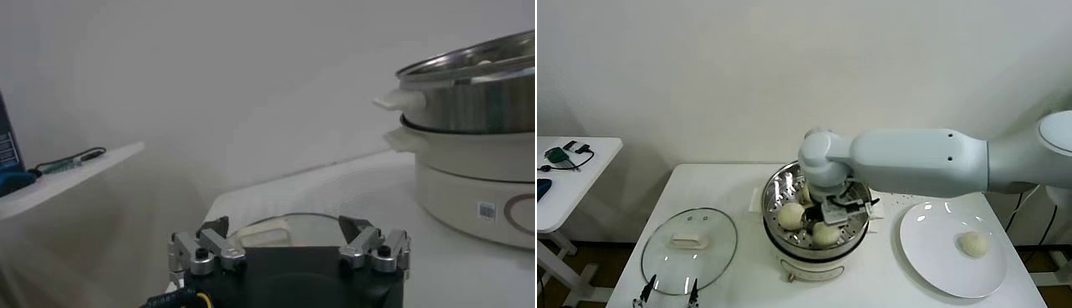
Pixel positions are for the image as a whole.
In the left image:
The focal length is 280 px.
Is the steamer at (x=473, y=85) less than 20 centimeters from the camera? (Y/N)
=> N.
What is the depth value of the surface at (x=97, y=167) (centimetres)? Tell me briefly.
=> Around 51.8 centimeters.
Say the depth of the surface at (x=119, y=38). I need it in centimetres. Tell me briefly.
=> Around 68.8 centimeters.
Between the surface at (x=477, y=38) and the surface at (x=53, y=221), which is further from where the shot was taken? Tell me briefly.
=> The surface at (x=53, y=221).
